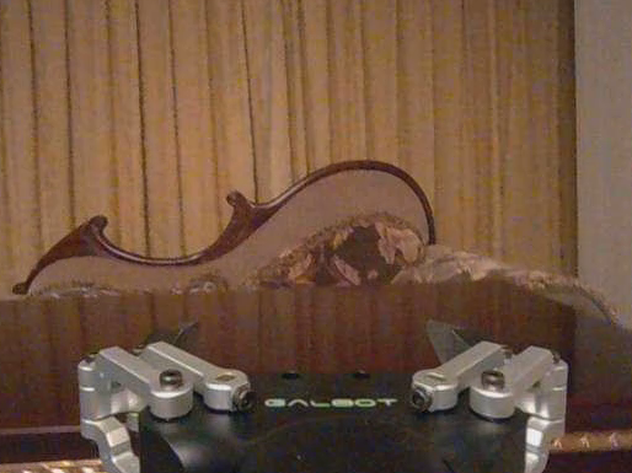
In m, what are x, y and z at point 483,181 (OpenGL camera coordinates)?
(0.890, 0.297, -2.595)

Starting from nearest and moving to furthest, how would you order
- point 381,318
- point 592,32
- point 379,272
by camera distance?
point 381,318 < point 379,272 < point 592,32

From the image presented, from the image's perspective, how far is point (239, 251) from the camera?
76.18 inches

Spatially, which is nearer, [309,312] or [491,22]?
[309,312]

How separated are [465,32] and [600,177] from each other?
102.5 centimetres

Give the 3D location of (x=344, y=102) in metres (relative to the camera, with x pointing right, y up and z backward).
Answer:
(0.147, 0.695, -2.473)

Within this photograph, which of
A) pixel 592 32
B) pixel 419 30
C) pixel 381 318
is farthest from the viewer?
pixel 419 30

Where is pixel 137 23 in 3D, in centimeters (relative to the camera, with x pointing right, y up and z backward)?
(-89.6, 106.7, -231.6)

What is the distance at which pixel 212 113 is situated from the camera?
2397 mm

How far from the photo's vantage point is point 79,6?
2.277m

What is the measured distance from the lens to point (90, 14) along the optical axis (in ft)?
7.497

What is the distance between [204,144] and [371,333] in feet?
6.718

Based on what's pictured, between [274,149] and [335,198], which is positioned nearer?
[335,198]

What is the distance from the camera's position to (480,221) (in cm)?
262.3

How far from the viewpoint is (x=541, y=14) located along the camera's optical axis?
253.9 cm

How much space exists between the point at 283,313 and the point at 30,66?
7.704 ft

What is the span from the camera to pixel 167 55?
92.36 inches

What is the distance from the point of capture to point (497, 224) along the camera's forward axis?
2593 millimetres

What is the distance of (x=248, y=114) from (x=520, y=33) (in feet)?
4.902

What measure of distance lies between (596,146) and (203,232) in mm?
1849

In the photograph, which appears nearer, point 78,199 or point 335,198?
point 335,198

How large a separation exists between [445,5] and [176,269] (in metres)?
1.917

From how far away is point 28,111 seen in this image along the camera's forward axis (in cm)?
229.7
